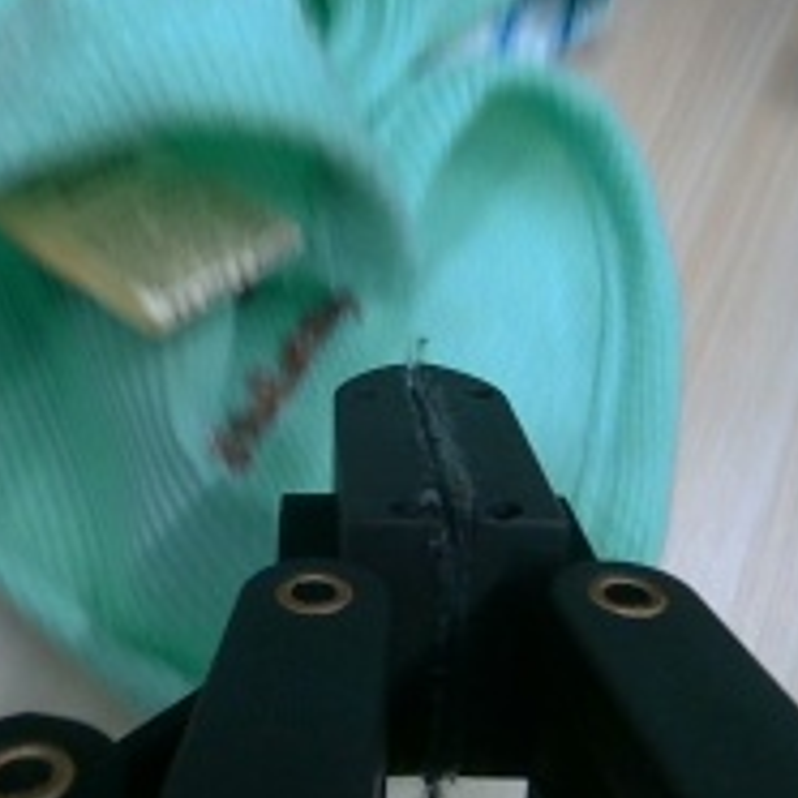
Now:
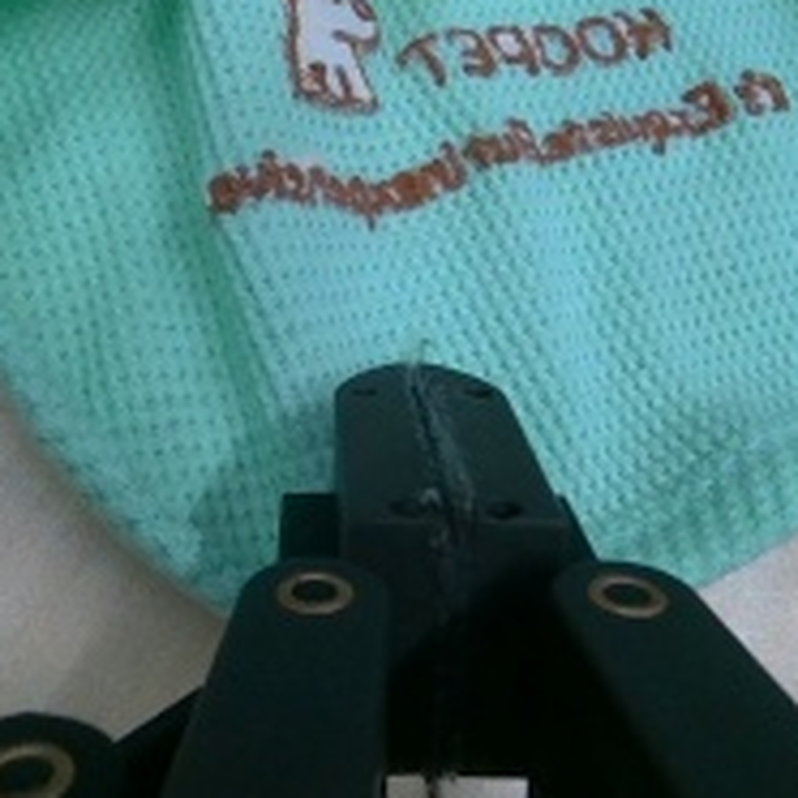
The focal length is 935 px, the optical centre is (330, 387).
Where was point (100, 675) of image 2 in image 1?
hidden
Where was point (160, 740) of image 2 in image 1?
on the gripper
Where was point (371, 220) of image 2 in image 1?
hidden
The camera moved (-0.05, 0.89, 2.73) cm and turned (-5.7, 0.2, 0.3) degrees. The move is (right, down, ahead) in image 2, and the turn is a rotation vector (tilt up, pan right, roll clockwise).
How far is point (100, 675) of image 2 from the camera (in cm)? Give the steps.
Same point in image 1: hidden, so can't triangulate
Estimated depth: about 10.3 cm
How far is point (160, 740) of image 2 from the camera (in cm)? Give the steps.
Same point in image 1: it moves with the camera, so can't triangulate
Estimated depth: about 6.4 cm
